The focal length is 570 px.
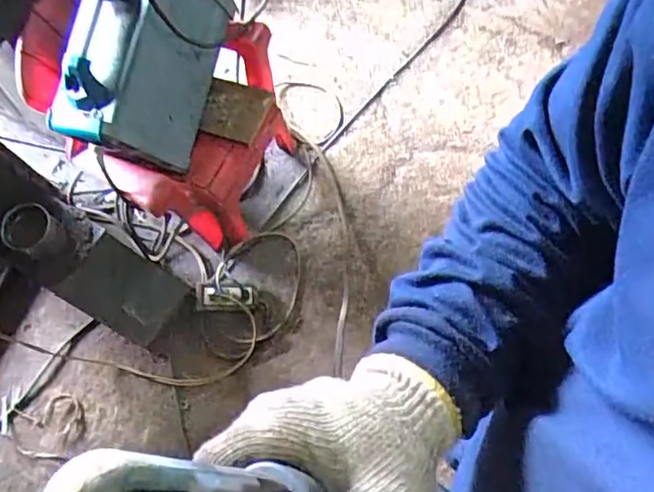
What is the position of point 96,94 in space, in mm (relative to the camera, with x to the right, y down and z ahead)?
(-395, -260, 981)

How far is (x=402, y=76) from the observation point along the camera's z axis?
1.51 meters

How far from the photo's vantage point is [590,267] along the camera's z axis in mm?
311

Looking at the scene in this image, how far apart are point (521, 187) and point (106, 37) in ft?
2.87

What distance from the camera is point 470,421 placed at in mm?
292

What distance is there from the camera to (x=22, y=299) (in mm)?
1295

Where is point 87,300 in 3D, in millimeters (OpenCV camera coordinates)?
(-478, 110, 1143)

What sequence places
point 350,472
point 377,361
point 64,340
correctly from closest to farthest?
point 350,472
point 377,361
point 64,340

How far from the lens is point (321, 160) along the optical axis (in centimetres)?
142.5

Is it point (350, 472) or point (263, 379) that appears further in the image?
point (263, 379)

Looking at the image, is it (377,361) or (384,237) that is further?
(384,237)

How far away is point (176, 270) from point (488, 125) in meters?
0.86

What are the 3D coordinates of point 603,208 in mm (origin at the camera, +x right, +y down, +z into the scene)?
(142, -19, 295)

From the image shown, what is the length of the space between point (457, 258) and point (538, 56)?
1.43 metres

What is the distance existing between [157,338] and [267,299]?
25.0 centimetres

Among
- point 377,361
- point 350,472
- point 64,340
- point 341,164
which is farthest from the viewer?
point 341,164

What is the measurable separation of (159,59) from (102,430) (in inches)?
30.94

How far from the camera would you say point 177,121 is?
1.12 metres

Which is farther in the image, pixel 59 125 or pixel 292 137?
pixel 292 137

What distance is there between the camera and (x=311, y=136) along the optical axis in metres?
1.47

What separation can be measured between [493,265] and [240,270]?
1.03 metres

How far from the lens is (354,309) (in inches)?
51.17

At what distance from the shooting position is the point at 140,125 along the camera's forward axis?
3.461 feet
